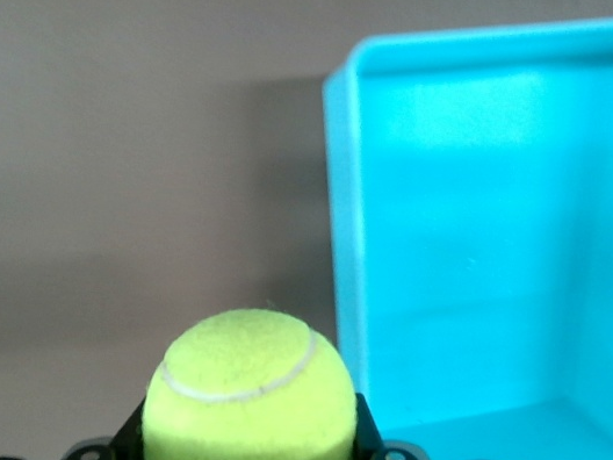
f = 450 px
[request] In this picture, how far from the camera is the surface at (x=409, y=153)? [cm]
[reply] 34.8 cm
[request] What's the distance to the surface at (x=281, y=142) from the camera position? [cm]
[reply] 32.8 cm
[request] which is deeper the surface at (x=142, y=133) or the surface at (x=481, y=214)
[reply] the surface at (x=481, y=214)
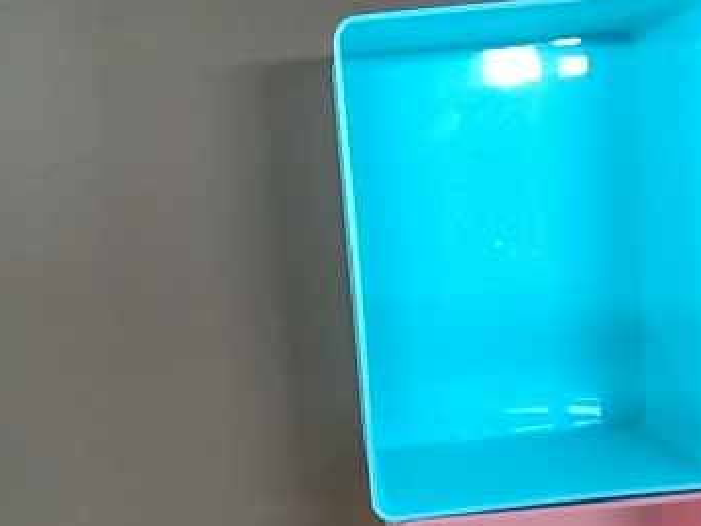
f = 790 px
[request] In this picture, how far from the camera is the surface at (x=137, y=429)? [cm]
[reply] 59.1 cm
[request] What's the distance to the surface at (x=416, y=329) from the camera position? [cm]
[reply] 61.1 cm
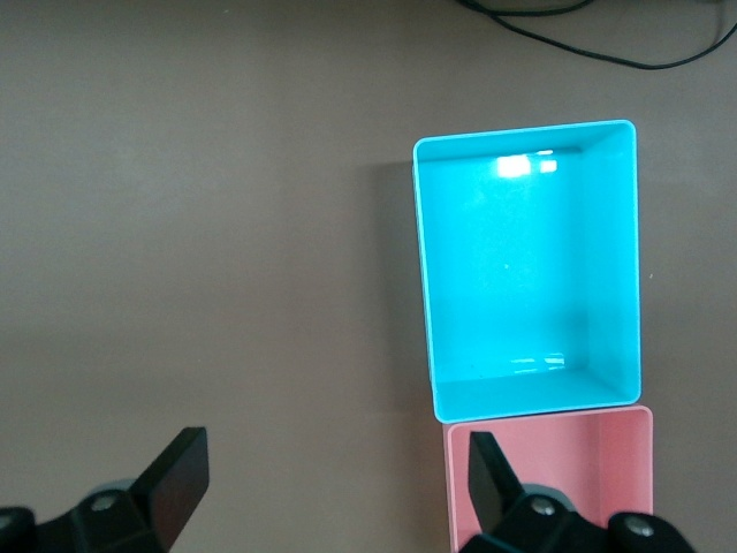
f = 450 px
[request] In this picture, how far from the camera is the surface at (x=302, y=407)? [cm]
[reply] 61.2 cm
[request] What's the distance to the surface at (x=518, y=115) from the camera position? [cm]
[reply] 57.7 cm
